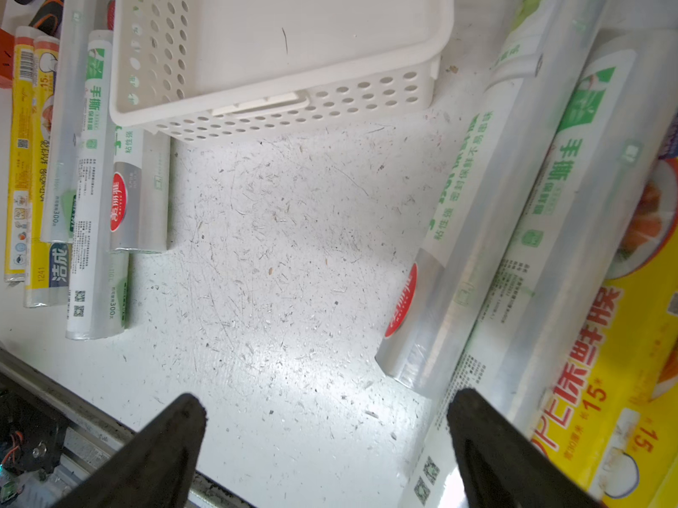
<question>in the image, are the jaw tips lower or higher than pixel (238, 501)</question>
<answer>higher</answer>
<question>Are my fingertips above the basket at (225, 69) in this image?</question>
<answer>no</answer>
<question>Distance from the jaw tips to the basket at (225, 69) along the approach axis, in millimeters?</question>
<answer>roughly 274 millimeters</answer>
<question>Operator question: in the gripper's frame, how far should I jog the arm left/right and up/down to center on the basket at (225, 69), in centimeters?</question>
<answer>left by 10.0 centimeters, up by 11.3 centimeters</answer>
